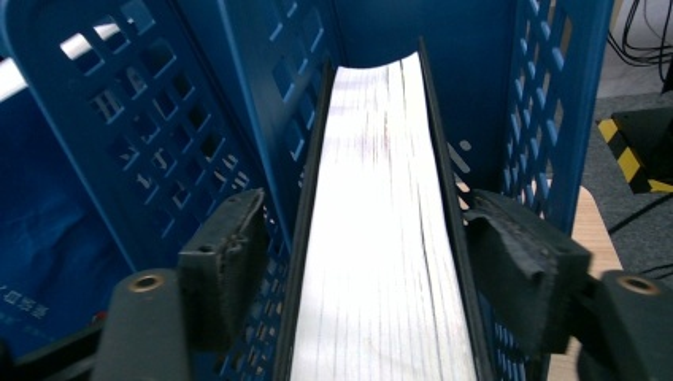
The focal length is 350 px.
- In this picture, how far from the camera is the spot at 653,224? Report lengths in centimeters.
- About 91.1 centimeters from the camera.
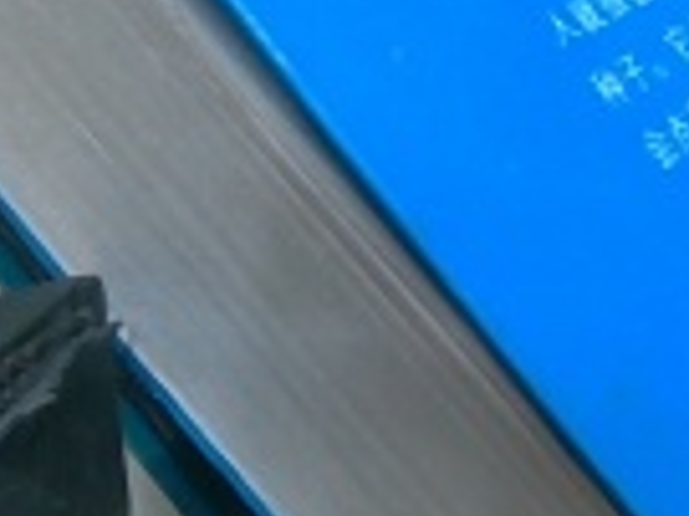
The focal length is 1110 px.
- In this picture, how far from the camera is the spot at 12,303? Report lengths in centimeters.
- About 8.4 centimeters from the camera.
